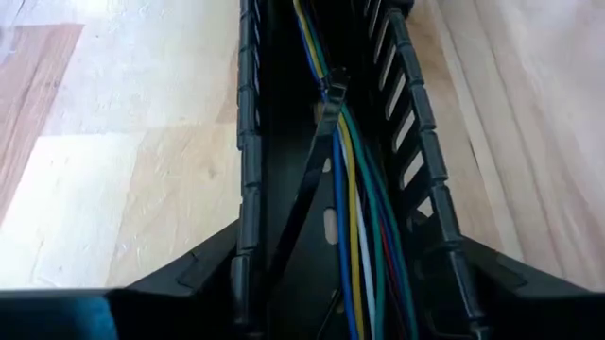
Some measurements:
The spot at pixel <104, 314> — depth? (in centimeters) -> Approximately 3.4 cm
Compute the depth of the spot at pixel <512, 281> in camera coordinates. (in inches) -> Approximately 2.4 in
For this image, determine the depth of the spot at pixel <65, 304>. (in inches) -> Approximately 1.3 in
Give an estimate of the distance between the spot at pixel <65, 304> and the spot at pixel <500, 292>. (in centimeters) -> Approximately 7.0 cm
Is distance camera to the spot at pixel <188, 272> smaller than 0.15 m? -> Yes
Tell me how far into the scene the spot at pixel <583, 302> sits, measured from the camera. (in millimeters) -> Approximately 44 mm
